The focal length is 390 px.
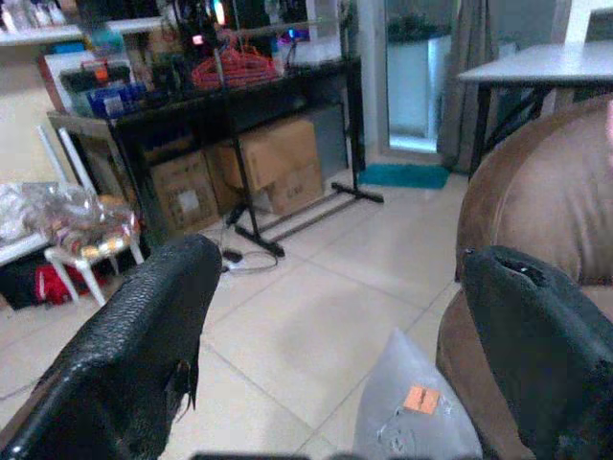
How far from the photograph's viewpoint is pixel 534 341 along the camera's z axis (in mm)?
73

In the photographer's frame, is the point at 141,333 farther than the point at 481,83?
No

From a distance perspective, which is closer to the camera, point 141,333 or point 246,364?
point 141,333

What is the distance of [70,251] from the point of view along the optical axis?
134.6 centimetres

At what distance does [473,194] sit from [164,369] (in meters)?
0.74

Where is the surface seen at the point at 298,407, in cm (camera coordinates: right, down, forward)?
(-3.7, 46.9, 103.7)

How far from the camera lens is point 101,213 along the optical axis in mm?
1342

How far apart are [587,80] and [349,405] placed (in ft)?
3.18

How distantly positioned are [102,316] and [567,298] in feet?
0.27

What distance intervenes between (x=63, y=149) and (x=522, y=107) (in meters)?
1.84

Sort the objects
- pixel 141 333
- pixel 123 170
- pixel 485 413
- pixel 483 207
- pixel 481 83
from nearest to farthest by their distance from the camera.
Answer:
pixel 141 333 < pixel 485 413 < pixel 483 207 < pixel 481 83 < pixel 123 170

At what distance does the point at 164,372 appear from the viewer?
6.9 centimetres

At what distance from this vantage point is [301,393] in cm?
107.5

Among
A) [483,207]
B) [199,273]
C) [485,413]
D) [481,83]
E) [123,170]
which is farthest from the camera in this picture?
[123,170]

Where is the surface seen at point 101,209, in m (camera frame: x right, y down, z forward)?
(-0.730, -0.075, 1.342)

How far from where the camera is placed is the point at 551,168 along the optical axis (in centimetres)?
70.9

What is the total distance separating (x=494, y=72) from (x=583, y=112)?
0.37 meters

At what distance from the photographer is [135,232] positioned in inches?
56.66

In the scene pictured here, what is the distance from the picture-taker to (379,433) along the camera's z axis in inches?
24.75

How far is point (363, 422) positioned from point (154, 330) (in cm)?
70.3

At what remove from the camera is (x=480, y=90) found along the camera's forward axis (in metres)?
1.06

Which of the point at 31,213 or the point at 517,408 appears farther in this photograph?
the point at 31,213

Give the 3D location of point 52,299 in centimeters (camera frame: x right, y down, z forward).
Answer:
(-102.1, 26.7, 152.3)
